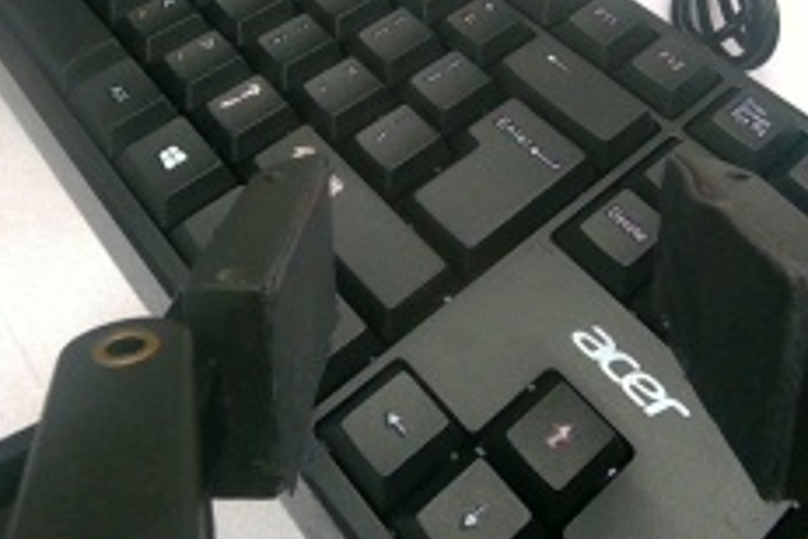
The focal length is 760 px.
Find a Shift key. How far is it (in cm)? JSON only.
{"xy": [498, 194], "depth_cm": 15.0}
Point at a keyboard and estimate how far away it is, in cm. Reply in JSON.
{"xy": [253, 1], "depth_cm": 18.4}
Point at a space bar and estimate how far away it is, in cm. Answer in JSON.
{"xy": [71, 43], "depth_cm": 17.9}
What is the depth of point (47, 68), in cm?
17.7
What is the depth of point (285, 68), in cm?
17.0
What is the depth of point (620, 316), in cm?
13.8
